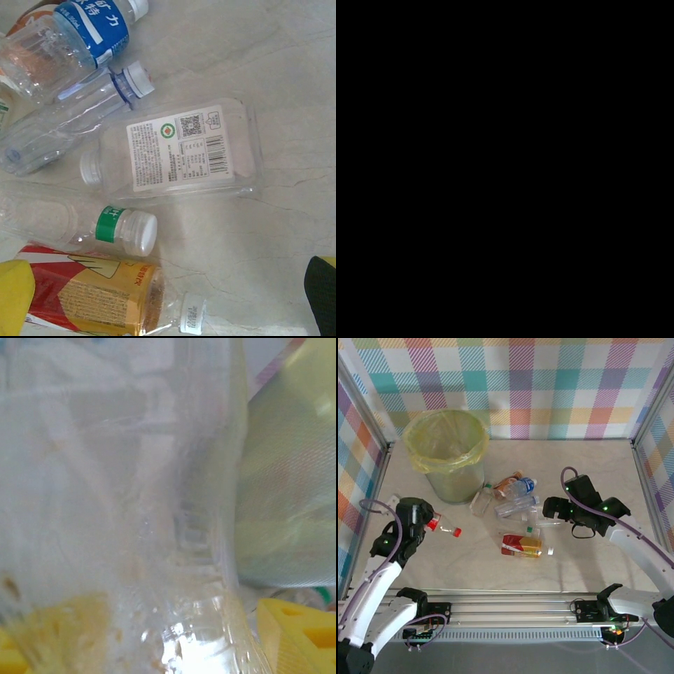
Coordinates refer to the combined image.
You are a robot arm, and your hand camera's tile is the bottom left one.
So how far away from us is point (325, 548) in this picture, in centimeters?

~20.5 cm.

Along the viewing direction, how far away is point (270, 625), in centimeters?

~7.2 cm.

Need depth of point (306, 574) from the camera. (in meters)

~0.247 m.

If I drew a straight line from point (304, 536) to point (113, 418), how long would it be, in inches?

~6.6 in.

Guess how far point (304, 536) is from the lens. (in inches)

~8.3 in.

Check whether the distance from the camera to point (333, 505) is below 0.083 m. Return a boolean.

False

